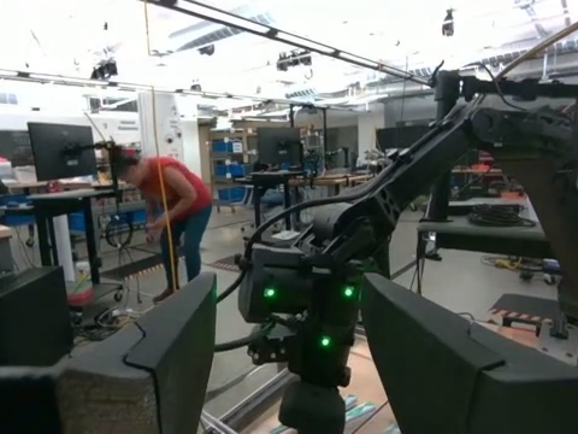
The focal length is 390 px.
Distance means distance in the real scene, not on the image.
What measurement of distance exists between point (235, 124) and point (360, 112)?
1.83 m

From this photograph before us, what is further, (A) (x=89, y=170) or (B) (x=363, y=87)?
(B) (x=363, y=87)

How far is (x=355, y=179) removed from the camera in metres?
4.99

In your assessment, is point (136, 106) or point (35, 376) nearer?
point (35, 376)

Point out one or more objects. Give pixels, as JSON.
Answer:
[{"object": "person", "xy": [182, 205]}]

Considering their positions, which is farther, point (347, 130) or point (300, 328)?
point (347, 130)

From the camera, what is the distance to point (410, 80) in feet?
18.30

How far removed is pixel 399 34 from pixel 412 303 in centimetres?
589.2

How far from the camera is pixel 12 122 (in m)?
4.38

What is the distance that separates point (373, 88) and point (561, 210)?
218.53 inches

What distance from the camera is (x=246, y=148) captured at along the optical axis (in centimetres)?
580.1

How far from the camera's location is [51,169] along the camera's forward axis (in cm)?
272.7

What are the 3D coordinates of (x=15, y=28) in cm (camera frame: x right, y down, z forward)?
(-302.6, -208.7, 403.8)

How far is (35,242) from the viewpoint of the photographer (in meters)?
3.12

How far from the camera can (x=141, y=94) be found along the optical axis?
17.400 feet

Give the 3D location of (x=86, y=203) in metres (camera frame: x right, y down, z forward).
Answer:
(-1.731, -0.119, 3.179)

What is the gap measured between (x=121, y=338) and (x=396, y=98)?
19.844 feet

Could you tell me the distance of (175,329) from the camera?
6.9 cm
